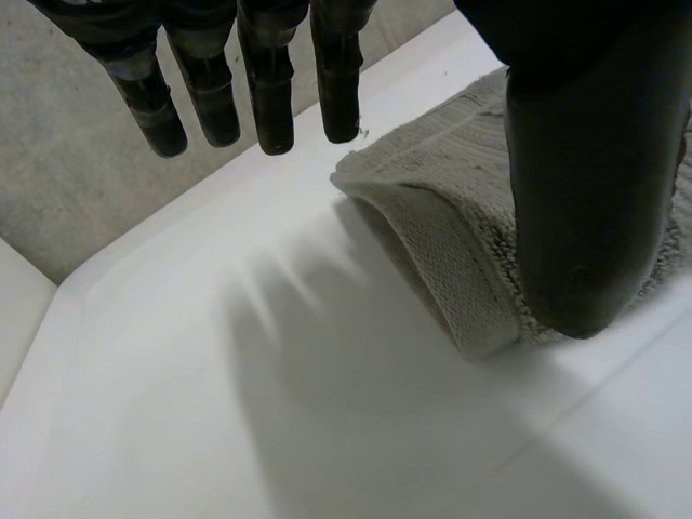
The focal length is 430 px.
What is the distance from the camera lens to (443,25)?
1.898ft

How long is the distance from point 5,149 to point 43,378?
29.3 centimetres

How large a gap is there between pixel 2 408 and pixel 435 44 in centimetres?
57.7

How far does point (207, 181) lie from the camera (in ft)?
1.813

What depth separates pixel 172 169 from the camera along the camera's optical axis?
1.801ft

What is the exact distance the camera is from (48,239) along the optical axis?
0.522m

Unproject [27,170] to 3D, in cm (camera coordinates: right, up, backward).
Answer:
(-37.1, 10.8, -48.9)

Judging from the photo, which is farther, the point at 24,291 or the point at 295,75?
the point at 295,75

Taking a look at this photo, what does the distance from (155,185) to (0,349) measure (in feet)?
0.837

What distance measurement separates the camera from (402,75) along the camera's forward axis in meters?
0.497

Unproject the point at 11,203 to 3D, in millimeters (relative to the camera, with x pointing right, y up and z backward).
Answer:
(-395, 70, -495)

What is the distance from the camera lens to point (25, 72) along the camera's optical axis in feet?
1.504

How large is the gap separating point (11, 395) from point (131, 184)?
0.922ft

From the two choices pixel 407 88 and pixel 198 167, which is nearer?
pixel 407 88

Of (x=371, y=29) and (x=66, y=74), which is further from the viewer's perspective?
(x=371, y=29)

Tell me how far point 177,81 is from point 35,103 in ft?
0.509

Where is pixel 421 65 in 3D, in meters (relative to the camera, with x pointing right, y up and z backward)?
(0.086, 0.230, -0.490)

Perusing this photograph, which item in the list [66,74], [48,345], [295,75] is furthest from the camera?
[295,75]

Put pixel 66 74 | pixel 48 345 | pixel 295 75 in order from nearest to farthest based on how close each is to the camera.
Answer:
pixel 48 345
pixel 66 74
pixel 295 75

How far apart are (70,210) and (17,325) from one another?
6.56 inches

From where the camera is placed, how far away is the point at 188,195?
0.546 meters

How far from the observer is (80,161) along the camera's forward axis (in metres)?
0.506

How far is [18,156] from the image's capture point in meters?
0.481
